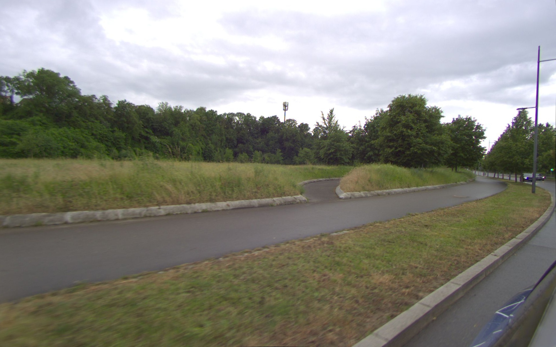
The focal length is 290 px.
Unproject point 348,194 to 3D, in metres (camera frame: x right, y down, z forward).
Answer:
(3.32, 1.03, 12.83)

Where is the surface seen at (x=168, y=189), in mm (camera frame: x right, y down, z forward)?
(-3062, 532, 8307)

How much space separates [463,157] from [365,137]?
13942 millimetres

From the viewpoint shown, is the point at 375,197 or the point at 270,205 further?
the point at 375,197

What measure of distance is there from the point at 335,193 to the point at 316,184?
7847mm

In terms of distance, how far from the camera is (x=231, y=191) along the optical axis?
9.38 metres

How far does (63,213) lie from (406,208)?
32.6 ft

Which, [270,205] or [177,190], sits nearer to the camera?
[177,190]

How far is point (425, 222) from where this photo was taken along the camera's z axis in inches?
301

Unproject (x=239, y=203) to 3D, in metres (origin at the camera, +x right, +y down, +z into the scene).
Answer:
(-1.10, 1.01, 9.04)

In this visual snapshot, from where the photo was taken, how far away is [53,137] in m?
77.5

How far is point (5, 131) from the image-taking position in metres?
69.2

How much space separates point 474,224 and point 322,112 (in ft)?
145

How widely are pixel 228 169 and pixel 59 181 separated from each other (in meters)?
5.24

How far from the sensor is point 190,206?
811cm

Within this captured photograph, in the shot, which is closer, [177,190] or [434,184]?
[177,190]

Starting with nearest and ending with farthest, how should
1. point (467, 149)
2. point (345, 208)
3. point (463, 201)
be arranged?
point (345, 208) < point (463, 201) < point (467, 149)

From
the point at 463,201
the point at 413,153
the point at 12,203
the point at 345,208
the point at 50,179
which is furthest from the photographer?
the point at 413,153

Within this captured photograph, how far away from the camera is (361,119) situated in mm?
45555

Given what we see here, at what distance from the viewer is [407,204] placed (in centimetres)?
1114

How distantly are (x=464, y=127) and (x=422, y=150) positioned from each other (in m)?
22.9

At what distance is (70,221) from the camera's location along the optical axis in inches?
252

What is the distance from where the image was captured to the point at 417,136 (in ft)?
84.6
